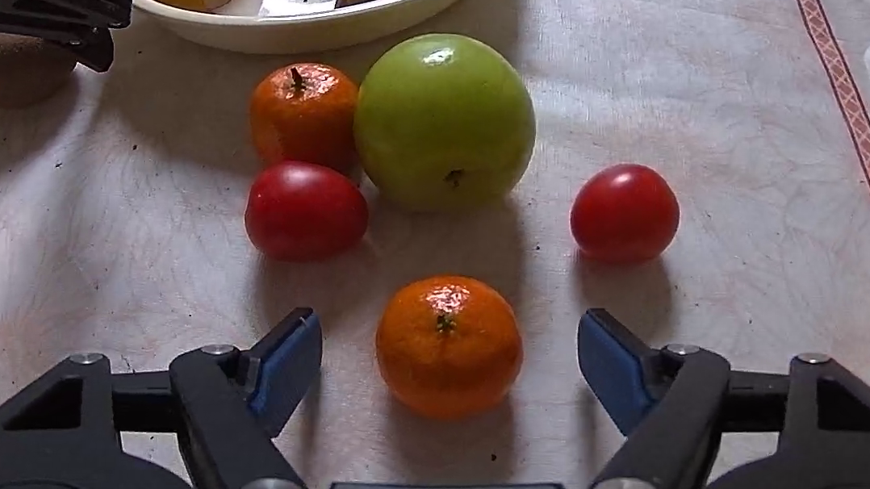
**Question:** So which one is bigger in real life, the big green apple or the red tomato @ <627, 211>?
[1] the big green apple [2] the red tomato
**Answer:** [1]

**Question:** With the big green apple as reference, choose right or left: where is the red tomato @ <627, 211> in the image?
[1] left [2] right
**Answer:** [2]

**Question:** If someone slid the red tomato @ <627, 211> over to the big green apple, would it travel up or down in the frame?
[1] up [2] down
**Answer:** [1]

